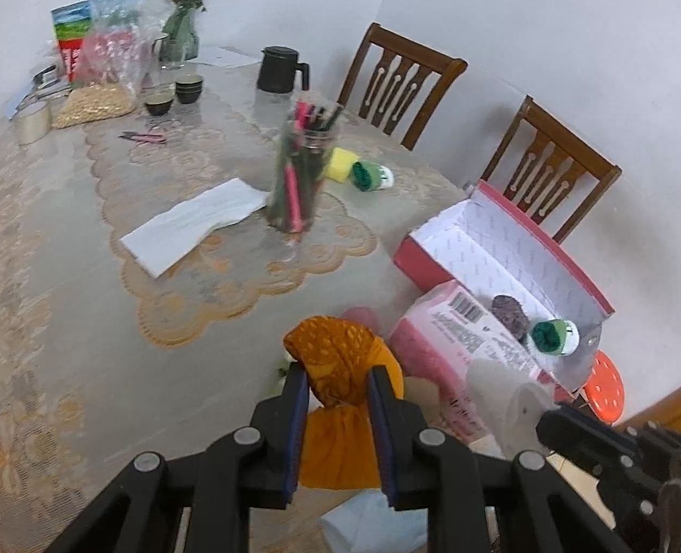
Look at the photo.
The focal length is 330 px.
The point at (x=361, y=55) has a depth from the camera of 104 centimeters.
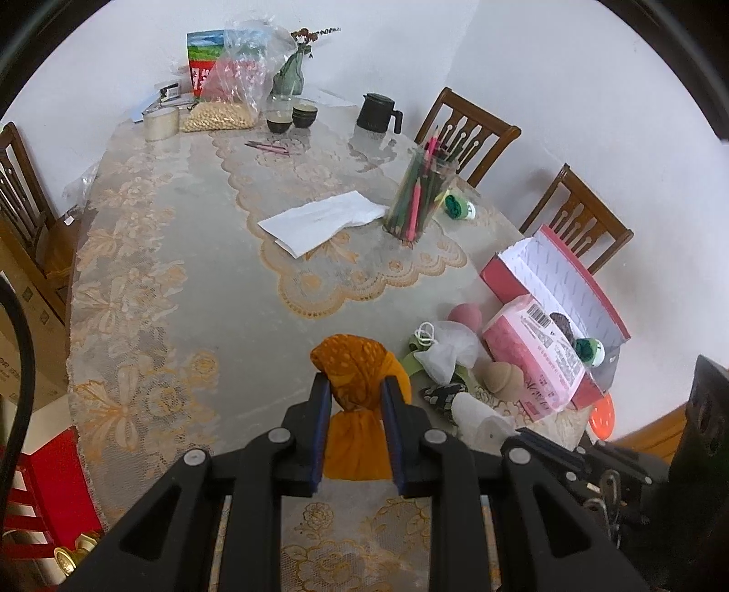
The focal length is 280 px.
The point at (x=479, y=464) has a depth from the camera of 7 centimeters.
